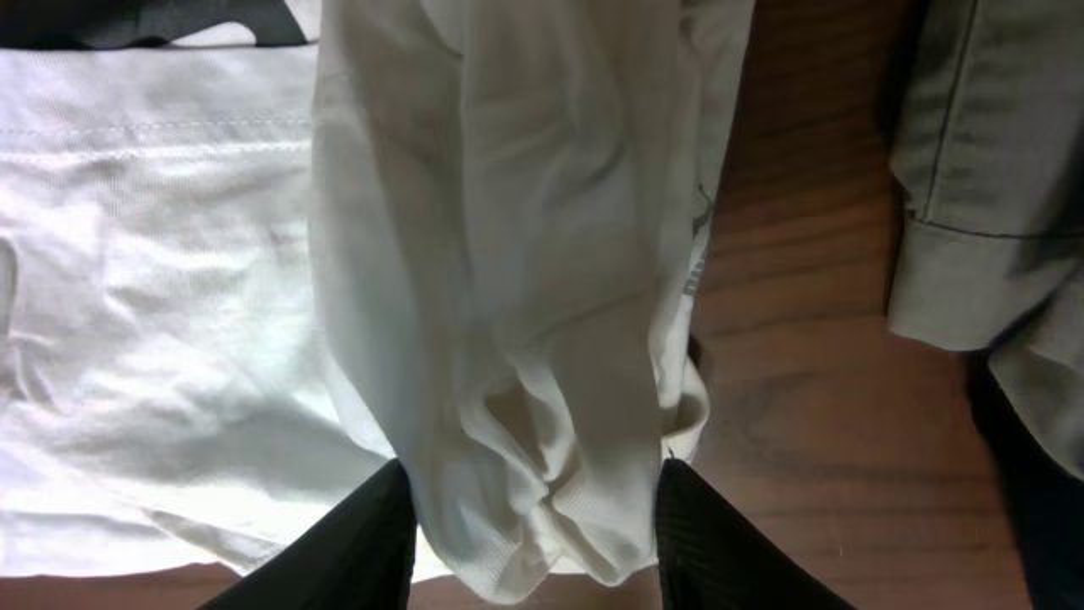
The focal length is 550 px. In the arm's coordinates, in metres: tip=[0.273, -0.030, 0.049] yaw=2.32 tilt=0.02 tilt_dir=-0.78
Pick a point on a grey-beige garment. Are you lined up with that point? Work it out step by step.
Grey-beige garment: pixel (988, 155)
Where the gripper would land: (535, 500)
Offset right in the picture ~ 0.087 m
Offset up in the picture ~ 0.053 m
Picture right, in the arm's axes = (cos(yaw), sin(yaw)) = (cos(2.32), sin(2.32)) = (-0.681, 0.732)
Picture up, in the arm's axes = (-sin(yaw), cos(yaw)) = (-0.732, -0.681)
Move = offset right * picture right + offset up * picture up = 0.087 * (-0.681, 0.732) + 0.053 * (-0.732, -0.681) = (-0.098, 0.028) m
Goal = tip + move = (0.273, -0.030) + (-0.098, 0.028) = (0.175, -0.002) m
Distance to move = sqrt((-0.098)**2 + 0.028**2) = 0.102 m
Lined up (within 0.02 m)? 0.102 >= 0.02, so no
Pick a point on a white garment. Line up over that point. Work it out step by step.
White garment: pixel (525, 116)
Where the gripper would land: (535, 500)
Offset right in the picture ~ -0.003 m
Offset up in the picture ~ 0.061 m
Picture right, in the arm's axes = (cos(yaw), sin(yaw)) = (cos(2.32), sin(2.32)) = (-0.681, 0.732)
Picture up, in the arm's axes = (-sin(yaw), cos(yaw)) = (-0.732, -0.681)
Move = offset right * picture right + offset up * picture up = -0.003 * (-0.681, 0.732) + 0.061 * (-0.732, -0.681) = (-0.043, -0.044) m
Goal = tip + move = (0.273, -0.030) + (-0.043, -0.044) = (0.230, -0.074) m
Distance to move = sqrt((-0.043)**2 + (-0.044)**2) = 0.062 m
Lined up already (within 0.02 m)? 0.062 >= 0.02, so no
